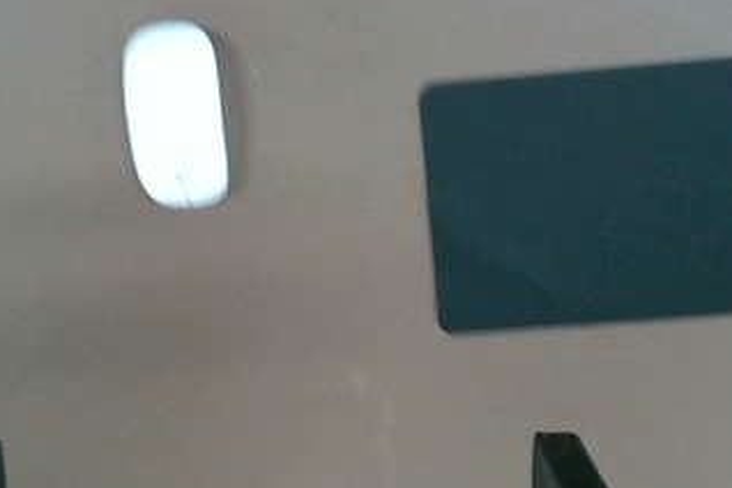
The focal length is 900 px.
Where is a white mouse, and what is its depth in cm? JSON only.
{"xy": [171, 65], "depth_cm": 55.6}
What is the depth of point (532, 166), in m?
0.56
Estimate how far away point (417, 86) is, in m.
0.56
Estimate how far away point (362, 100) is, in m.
0.56
